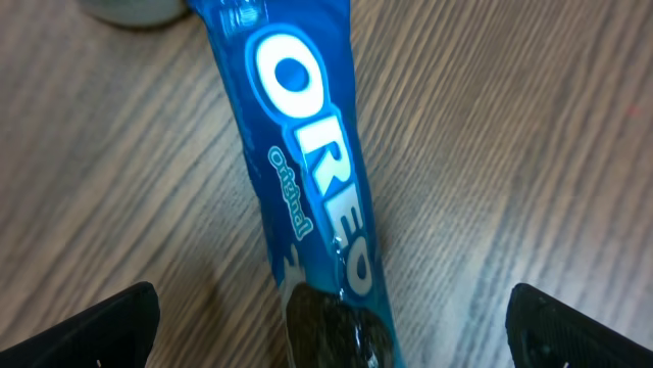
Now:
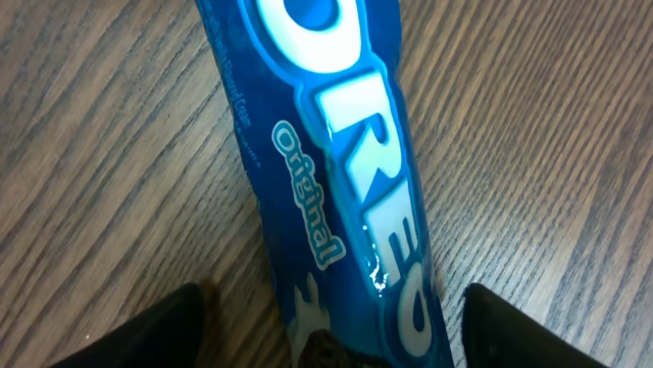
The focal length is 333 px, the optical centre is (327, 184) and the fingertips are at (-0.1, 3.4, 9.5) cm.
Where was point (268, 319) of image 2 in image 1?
[266, 289]
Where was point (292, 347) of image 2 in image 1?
[282, 300]
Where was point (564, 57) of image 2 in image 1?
[482, 97]
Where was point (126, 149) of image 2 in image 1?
[164, 166]
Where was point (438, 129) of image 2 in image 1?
[390, 149]
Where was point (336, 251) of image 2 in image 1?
[307, 227]
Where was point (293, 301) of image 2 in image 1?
[283, 266]
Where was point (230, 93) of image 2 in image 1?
[240, 128]
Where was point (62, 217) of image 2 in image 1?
[117, 215]
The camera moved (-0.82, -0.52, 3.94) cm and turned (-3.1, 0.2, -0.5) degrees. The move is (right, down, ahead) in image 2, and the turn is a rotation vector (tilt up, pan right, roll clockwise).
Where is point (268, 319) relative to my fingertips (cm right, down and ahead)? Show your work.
Same point in image 1: (266, 289)
Lens distortion: small
With the camera's turn undone = (266, 289) rotated by (3.1, -0.2, 0.5) degrees = (265, 269)
Shift in y = 269 - 319 = -50 px
Pixels from centre = 269 - 184 = 85 px
Depth = (focal length * move down - pixels from centre * move ahead) / shift = (333 * (-0.52) - 85 * 3.94) / (-50) = (-173.16 - 334.9) / (-50) = -508.06 / (-50) = 10.2 cm
Right of the camera = (x - centre x) * depth / focal length = (268 - 327) * 10.2 / 333 = -1.8 cm
Down from the camera = (y - centre y) * depth / focal length = (319 - 184) * 10.2 / 333 = 4.1 cm
Offset = (right, down, depth) - fingertips = (-1.8, 4.1, 10.2) - (-0.1, 3.4, 9.5) = (-1.7, 0.7, 0.7) cm
Would closing now pinch that exact spot? maybe
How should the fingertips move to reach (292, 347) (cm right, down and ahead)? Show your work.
Same point in image 1: (282, 300)
Lens distortion: small
With the camera's turn undone = (282, 300) rotated by (3.1, -0.2, 0.5) degrees = (281, 280)
Shift in y = 280 - 347 = -67 px
Pixels from centre = 280 - 184 = 96 px
Depth = (focal length * move down - pixels from centre * move ahead) / shift = (333 * (-0.52) - 96 * 3.94) / (-67) = (-173.16 - 378.24) / (-67) = -551.4 / (-67) = 8.2 cm
Right of the camera = (x - centre x) * depth / focal length = (292 - 327) * 8.2 / 333 = -0.9 cm
Down from the camera = (y - centre y) * depth / focal length = (347 - 184) * 8.2 / 333 = 4.0 cm
Offset = (right, down, depth) - fingertips = (-0.9, 4.0, 8.2) - (-0.1, 3.4, 9.5) = (-0.8, 0.6, -1.3) cm
Would closing now pinch that exact spot? yes
